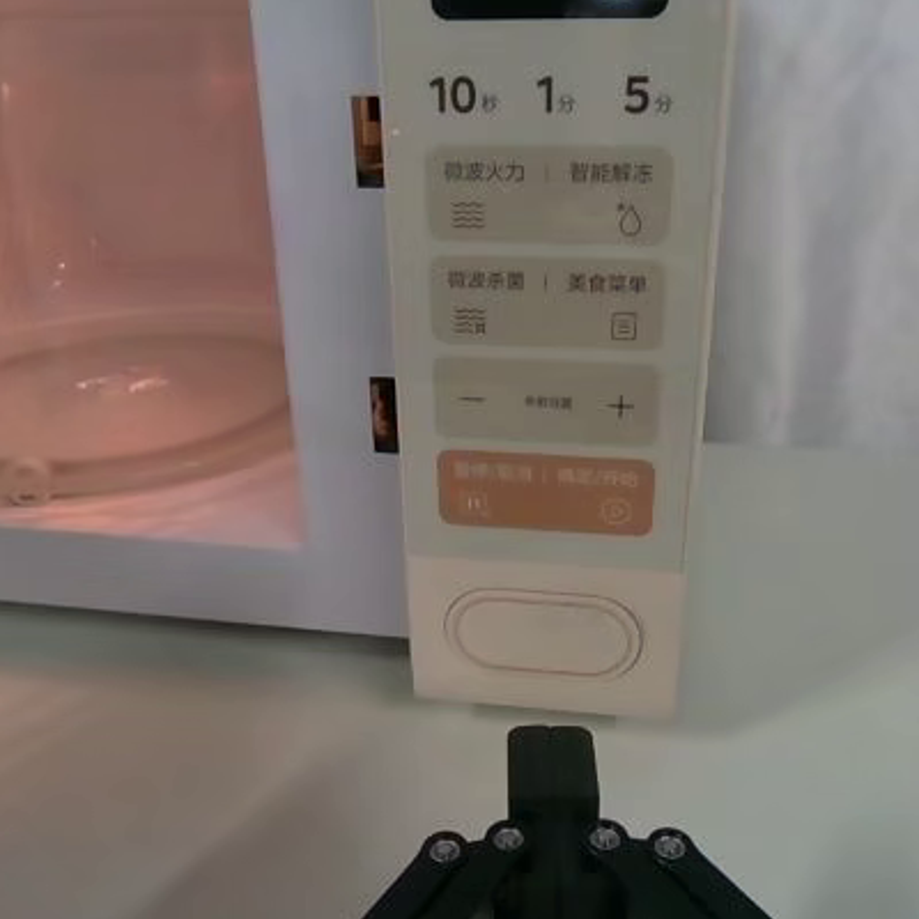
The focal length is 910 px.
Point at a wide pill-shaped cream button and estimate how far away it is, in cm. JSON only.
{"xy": [547, 639], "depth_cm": 26.6}
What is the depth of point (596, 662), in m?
0.266
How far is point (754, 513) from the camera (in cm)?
42.2
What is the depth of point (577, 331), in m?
0.227
